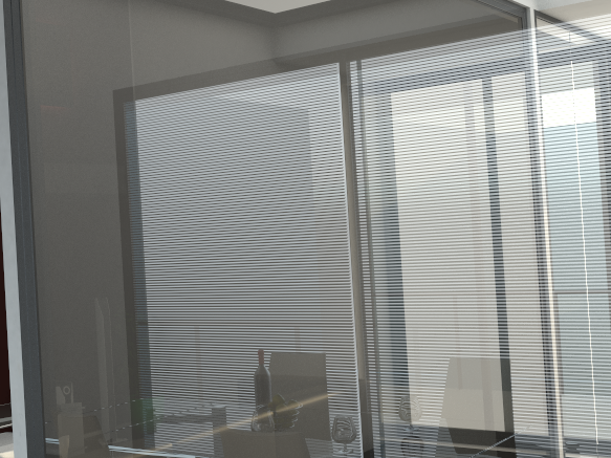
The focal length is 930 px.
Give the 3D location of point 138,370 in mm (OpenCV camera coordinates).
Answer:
(-353, 300, 1986)

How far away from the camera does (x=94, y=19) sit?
6.67 ft

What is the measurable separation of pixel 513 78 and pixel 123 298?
38.6 inches

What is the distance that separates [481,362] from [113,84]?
1.00 m

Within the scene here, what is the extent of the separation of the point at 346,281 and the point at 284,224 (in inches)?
6.7

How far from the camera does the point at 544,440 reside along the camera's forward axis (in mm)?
1456

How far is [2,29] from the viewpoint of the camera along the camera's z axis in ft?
7.27

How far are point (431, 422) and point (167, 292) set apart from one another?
2.11ft

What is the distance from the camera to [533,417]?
1.47 meters

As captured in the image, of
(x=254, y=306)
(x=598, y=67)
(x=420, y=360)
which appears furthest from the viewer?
(x=254, y=306)

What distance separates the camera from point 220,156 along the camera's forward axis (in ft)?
6.01

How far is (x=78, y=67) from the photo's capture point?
2071 mm

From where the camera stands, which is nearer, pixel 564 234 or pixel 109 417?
pixel 564 234

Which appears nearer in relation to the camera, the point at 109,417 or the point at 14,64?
the point at 109,417

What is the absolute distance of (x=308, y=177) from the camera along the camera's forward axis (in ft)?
5.60

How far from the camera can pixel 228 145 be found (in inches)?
71.6

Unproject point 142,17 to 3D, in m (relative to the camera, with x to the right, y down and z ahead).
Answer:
(-0.34, -0.44, 1.95)

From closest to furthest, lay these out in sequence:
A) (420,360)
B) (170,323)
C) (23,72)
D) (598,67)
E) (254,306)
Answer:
(598,67), (420,360), (254,306), (170,323), (23,72)

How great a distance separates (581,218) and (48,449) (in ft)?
4.50

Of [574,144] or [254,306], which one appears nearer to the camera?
[574,144]

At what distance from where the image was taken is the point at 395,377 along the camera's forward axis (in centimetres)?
161

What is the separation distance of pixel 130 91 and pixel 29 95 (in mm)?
334

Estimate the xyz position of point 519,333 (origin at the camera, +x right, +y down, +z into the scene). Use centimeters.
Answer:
(34, 17, 148)
